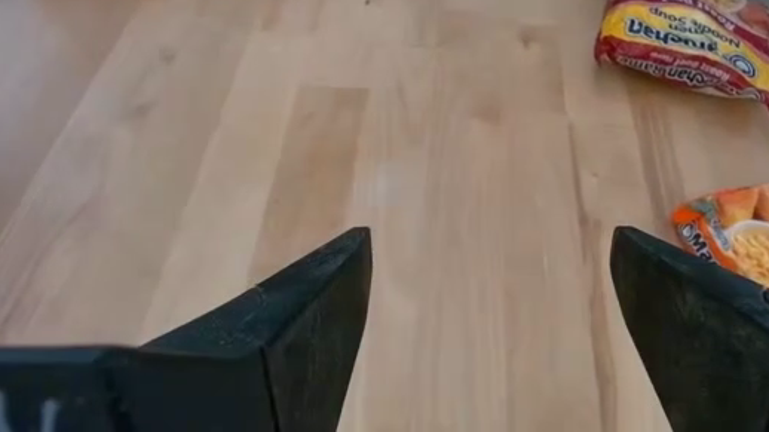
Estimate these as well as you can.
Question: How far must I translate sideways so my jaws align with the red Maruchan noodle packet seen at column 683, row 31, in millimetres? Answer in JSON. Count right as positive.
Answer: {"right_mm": 151}

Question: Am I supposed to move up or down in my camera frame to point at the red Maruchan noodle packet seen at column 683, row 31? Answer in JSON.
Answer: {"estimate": "up"}

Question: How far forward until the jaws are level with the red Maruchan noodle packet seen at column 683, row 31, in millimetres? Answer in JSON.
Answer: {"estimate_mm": 253}

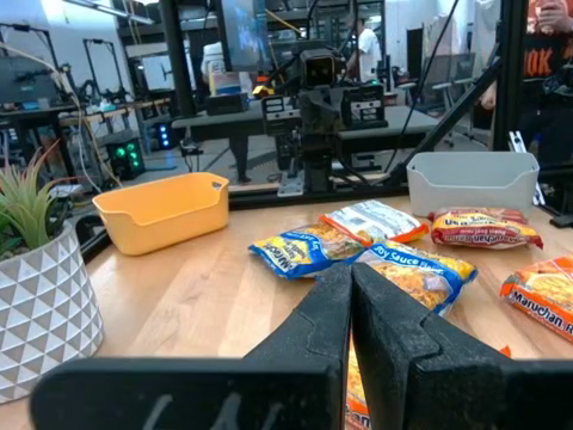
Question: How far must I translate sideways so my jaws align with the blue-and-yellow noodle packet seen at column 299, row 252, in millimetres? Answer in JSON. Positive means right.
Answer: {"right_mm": -34}

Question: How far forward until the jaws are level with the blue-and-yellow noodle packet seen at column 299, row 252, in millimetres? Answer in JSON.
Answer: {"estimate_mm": 339}

